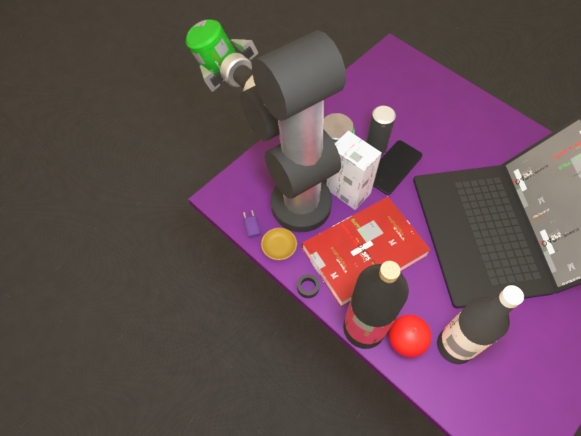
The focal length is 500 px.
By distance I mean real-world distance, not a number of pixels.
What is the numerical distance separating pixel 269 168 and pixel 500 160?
60.1 centimetres

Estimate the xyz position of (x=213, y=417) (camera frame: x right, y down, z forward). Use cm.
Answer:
(-25.6, 66.1, 164.1)

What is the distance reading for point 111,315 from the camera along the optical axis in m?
1.81

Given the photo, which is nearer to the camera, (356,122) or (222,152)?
(356,122)

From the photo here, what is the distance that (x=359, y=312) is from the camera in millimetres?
850

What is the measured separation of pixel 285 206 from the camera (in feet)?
3.71

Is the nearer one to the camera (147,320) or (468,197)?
(468,197)

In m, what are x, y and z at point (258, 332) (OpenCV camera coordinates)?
(-0.116, 0.411, 1.777)

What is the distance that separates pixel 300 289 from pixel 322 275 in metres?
0.06

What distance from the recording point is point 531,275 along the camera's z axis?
1.07m

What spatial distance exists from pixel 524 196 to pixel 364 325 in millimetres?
545

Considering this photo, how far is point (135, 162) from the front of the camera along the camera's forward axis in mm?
2133

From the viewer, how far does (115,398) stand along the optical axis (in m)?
1.67

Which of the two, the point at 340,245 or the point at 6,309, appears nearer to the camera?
the point at 340,245

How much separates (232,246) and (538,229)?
1.15 meters

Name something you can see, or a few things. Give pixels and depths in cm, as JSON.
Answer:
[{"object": "bowl", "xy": [279, 243], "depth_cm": 111.9}, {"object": "phone", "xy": [395, 166], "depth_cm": 121.4}, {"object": "bottle", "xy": [375, 304], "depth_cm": 79.9}]

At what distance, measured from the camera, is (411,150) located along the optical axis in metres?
1.24

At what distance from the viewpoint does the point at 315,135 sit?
899 mm
